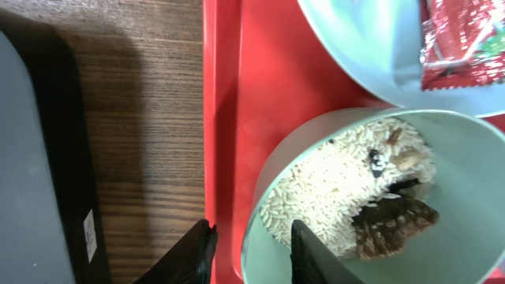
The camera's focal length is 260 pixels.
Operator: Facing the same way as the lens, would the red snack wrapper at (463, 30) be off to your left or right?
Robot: right
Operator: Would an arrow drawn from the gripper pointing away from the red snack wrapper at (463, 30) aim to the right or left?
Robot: left
